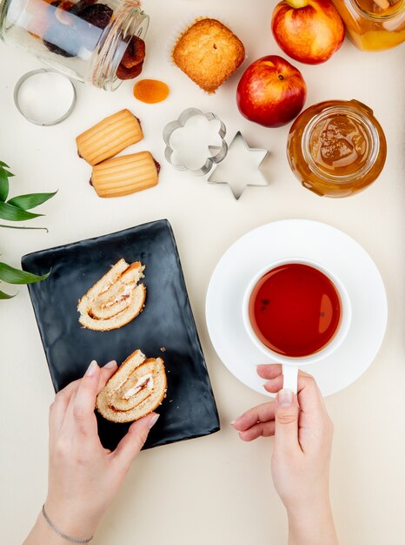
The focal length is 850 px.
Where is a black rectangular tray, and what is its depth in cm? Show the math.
Position in the image: (136, 334)
Endpoints: (69, 244), (204, 433)
Apparent span = √((204 - 69)² + (433 - 244)²) = 232 px
Physical span ≈ 21.7 cm
Depth = focal length × physical span / apparent span = 850 × 21.7 / 232 = 79.5 cm
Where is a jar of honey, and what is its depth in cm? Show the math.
Position in the image: (336, 148)
Endpoints: (289, 164), (382, 131)
Apparent span = √((382 - 289)² + (164 - 131)²) = 99 px
Physical span ≈ 8.5 cm
Depth = focal length × physical span / apparent span = 850 × 8.5 / 99 = 73.0 cm
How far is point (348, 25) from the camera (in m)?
0.77
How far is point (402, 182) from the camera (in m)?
0.79
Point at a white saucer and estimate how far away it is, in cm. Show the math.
Position in the image: (310, 249)
Endpoints: (208, 289), (385, 310)
Apparent span = √((385 - 208)² + (310 - 289)²) = 178 px
Physical span ≈ 16.1 cm
Depth = focal length × physical span / apparent span = 850 × 16.1 / 178 = 76.9 cm
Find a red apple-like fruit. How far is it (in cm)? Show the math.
Position in the image: (271, 91)
Endpoints: (254, 121), (288, 62)
Apparent span = √((288 - 254)² + (121 - 62)²) = 68 px
Physical span ≈ 6.1 cm
Depth = focal length × physical span / apparent span = 850 × 6.1 / 68 = 76.2 cm
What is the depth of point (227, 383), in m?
0.80
